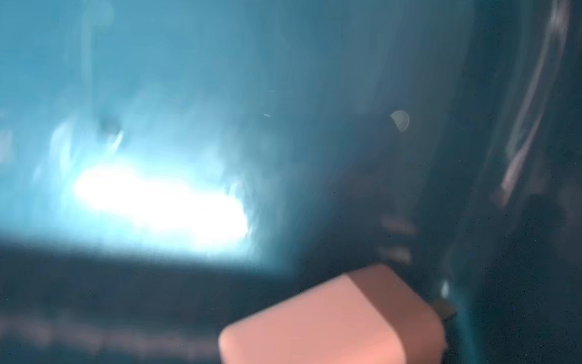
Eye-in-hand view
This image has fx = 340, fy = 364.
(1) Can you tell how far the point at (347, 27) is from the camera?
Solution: About 8.3 cm
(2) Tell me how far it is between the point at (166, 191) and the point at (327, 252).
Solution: About 5.2 cm
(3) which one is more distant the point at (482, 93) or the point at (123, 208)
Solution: The point at (123, 208)
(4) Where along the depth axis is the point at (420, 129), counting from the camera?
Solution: About 9.1 cm
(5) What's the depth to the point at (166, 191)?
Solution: About 10.5 cm
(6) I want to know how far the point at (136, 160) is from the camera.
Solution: About 10.1 cm
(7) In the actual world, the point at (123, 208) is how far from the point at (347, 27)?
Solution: About 8.0 cm
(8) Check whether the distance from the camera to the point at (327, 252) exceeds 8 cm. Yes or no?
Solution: Yes
